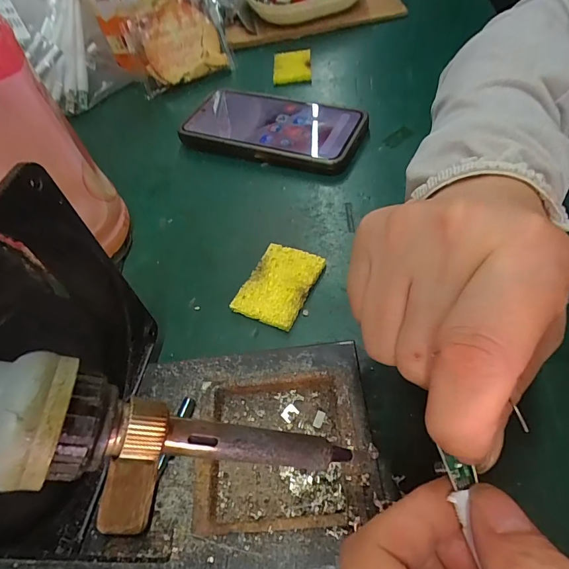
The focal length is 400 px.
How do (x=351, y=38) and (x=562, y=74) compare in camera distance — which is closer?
(x=562, y=74)

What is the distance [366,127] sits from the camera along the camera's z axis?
0.33 meters

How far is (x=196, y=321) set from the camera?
250 millimetres

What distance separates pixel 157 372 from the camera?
217 millimetres

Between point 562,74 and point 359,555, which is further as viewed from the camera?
point 562,74

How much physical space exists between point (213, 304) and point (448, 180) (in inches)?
6.04

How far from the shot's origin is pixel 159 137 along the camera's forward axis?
1.231 ft

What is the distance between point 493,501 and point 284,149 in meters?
0.27

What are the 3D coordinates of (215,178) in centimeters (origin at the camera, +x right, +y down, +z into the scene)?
(-5.7, -8.7, 32.5)

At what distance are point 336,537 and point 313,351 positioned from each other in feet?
0.28

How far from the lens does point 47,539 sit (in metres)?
0.16

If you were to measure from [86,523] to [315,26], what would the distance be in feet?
1.65

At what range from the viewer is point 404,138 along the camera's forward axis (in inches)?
12.76

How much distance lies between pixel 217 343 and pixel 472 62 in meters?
0.23

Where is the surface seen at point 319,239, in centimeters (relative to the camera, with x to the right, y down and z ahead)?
(2.4, -3.1, 27.6)

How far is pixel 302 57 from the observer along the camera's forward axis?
0.41 metres

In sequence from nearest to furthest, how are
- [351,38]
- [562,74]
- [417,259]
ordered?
[417,259] → [562,74] → [351,38]

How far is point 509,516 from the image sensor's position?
0.11m

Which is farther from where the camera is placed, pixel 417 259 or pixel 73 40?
pixel 73 40

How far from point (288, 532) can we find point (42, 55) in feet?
1.48

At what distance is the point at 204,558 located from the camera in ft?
0.54

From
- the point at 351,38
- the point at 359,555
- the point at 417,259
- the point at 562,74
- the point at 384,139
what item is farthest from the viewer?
the point at 351,38

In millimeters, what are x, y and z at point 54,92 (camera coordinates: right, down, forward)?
(-233, -195, 403)
